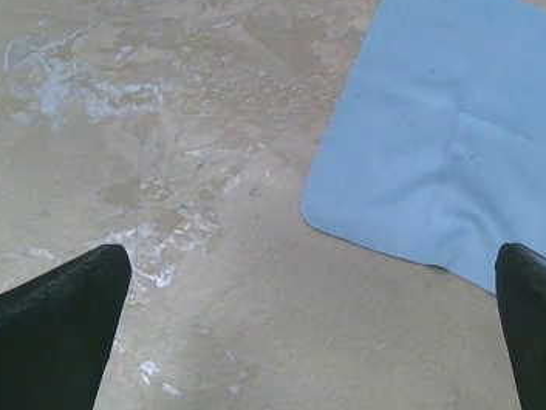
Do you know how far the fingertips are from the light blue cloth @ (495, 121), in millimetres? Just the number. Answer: 131
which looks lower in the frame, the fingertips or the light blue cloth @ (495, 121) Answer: the fingertips
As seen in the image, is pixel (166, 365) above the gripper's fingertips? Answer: no
